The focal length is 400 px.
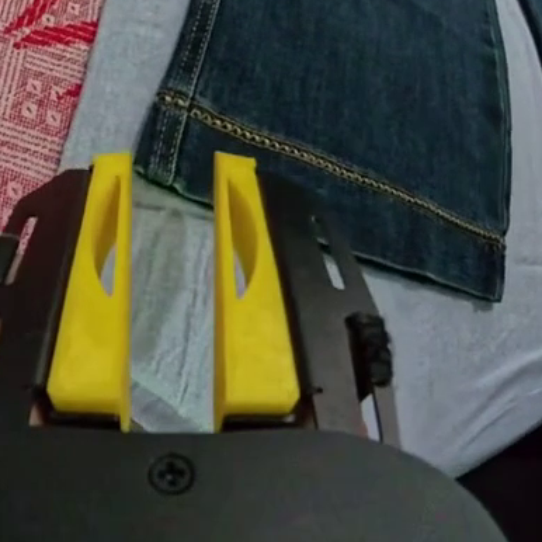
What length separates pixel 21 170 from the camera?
194mm

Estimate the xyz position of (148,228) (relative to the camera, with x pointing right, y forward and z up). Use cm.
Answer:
(-7.4, 23.4, 2.5)

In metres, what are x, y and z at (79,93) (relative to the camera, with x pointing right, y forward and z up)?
(-0.117, 0.207, 0.108)

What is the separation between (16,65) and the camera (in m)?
0.185

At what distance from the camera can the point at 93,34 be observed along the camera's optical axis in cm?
20.7

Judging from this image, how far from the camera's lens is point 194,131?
241mm

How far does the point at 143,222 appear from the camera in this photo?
0.764 ft

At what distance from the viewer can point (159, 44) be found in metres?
0.227

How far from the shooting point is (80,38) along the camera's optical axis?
203 mm

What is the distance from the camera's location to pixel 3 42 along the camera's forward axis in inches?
7.05

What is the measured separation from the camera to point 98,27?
205mm

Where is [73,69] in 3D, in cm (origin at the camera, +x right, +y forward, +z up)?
(-12.1, 20.3, 12.4)
